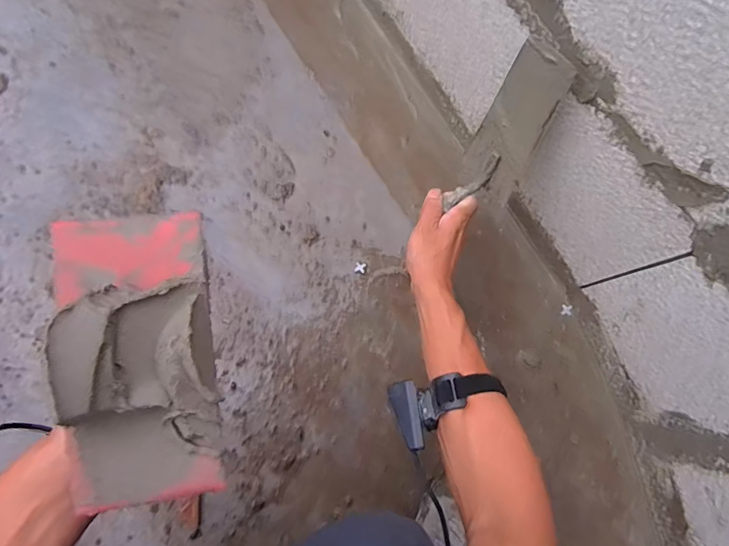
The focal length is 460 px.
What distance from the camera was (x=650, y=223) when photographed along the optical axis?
17.97 inches

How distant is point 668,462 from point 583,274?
0.272m

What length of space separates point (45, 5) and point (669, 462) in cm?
121.3

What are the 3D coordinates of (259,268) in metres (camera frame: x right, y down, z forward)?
(-0.156, -0.006, 0.719)

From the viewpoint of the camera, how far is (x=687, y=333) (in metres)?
0.471

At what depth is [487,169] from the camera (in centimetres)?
53.9

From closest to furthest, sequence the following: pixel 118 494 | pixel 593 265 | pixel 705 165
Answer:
1. pixel 118 494
2. pixel 705 165
3. pixel 593 265

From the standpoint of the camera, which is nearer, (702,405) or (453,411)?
(453,411)

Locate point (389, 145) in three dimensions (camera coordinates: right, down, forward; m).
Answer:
(0.045, -0.209, 0.756)

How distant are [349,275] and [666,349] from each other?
433 millimetres

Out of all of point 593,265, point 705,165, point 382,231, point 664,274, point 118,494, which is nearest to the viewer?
point 118,494

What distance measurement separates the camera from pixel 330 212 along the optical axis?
0.731 metres

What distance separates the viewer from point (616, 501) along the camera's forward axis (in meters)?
0.651

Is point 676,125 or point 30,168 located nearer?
point 676,125

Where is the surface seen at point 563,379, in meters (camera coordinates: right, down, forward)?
(0.308, 0.164, 0.685)

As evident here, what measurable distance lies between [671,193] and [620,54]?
13.5 centimetres

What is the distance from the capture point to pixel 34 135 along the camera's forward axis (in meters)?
0.790

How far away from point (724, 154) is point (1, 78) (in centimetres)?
103.1

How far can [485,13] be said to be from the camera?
0.511 m

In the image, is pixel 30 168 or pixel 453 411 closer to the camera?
pixel 453 411

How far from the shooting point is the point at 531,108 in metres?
0.462

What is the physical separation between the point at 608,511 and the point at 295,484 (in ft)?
1.501

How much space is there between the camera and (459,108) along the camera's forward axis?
0.697 m
